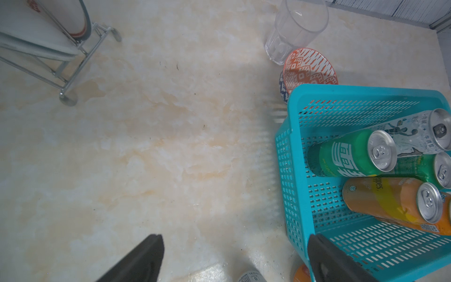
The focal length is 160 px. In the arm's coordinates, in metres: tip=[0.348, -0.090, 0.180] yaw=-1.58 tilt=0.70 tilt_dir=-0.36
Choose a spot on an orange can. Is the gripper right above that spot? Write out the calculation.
Orange can: pixel (404, 199)
Spot straight below the gripper: (201, 201)
Error right in the picture ≈ 0.277 m
Error up in the picture ≈ 0.005 m
Picture right, in the arm's axes = (cos(yaw), sin(yaw)) = (cos(-1.58), sin(-1.58)) = (-0.009, -1.000)
Picture up, in the arm's axes = (-sin(yaw), cos(yaw)) = (1.000, -0.009)
Move = error right × picture right + error up × picture up = 0.277 × (-0.009, -1.000) + 0.005 × (1.000, -0.009) = (0.003, -0.277) m
Goal = tip + move = (0.348, -0.090) + (0.003, -0.277) = (0.351, -0.367) m
Distance to move = √(0.003² + (-0.277)²) = 0.277 m
Lined up (within 0.02 m)? 0.277 ≥ 0.02, so no
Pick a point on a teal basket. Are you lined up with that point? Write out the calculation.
Teal basket: pixel (398, 253)
Spot straight below the gripper: (201, 201)
Error right in the picture ≈ 0.305 m
Error up in the picture ≈ -0.078 m
Picture right, in the arm's axes = (cos(yaw), sin(yaw)) = (cos(-1.58), sin(-1.58)) = (-0.009, -1.000)
Picture up, in the arm's axes = (-sin(yaw), cos(yaw)) = (1.000, -0.009)
Move = error right × picture right + error up × picture up = 0.305 × (-0.009, -1.000) + (-0.078) × (1.000, -0.009) = (-0.081, -0.304) m
Goal = tip + move = (0.348, -0.090) + (-0.081, -0.304) = (0.267, -0.394) m
Distance to move = √((-0.081)² + (-0.304)²) = 0.315 m
Lined up (within 0.02 m)? 0.315 ≥ 0.02, so no
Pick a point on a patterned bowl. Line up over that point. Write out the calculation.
Patterned bowl: pixel (307, 68)
Spot straight below the gripper: (201, 201)
Error right in the picture ≈ 0.190 m
Error up in the picture ≈ 0.227 m
Picture right, in the arm's axes = (cos(yaw), sin(yaw)) = (cos(-1.58), sin(-1.58)) = (-0.009, -1.000)
Picture up, in the arm's axes = (-sin(yaw), cos(yaw)) = (1.000, -0.009)
Move = error right × picture right + error up × picture up = 0.190 × (-0.009, -1.000) + 0.227 × (1.000, -0.009) = (0.225, -0.192) m
Goal = tip + move = (0.348, -0.090) + (0.225, -0.192) = (0.573, -0.282) m
Distance to move = √(0.225² + (-0.192)²) = 0.296 m
Lined up already (within 0.02 m)? 0.296 ≥ 0.02, so no
